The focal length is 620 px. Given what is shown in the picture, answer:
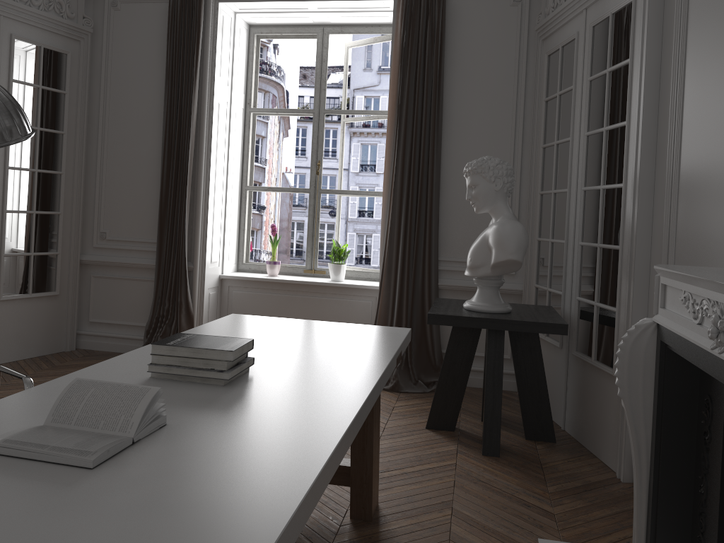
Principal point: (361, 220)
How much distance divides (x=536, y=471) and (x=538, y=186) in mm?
2034

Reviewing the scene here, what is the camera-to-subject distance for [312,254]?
5778 millimetres

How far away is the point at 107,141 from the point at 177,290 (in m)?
1.46

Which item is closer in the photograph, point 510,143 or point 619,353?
point 619,353

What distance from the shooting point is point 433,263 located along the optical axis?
4798 millimetres

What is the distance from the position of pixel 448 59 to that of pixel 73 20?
10.3 ft

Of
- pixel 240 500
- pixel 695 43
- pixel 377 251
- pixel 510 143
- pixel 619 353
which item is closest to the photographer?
pixel 240 500

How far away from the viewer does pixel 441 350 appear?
4.80 meters

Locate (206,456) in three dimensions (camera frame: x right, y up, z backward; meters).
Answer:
(-0.32, -0.49, -1.30)

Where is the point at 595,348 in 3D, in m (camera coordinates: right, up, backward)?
(1.33, -0.73, -3.55)

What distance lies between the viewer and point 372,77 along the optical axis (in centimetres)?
860

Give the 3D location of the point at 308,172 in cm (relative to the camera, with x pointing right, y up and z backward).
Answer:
(-74, 67, -869)

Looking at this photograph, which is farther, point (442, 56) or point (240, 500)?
point (442, 56)

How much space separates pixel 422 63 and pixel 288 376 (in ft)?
11.1

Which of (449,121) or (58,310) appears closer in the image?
(449,121)

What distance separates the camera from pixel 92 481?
1.16m

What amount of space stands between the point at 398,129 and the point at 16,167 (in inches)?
117

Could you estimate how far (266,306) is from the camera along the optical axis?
18.1 feet

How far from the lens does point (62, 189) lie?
519 cm

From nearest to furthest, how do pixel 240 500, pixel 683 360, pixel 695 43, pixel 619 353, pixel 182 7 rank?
pixel 240 500 < pixel 683 360 < pixel 619 353 < pixel 695 43 < pixel 182 7

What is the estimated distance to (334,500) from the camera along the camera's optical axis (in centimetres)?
277

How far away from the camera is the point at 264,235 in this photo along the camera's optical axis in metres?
8.69

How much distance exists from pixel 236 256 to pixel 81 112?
5.99 feet
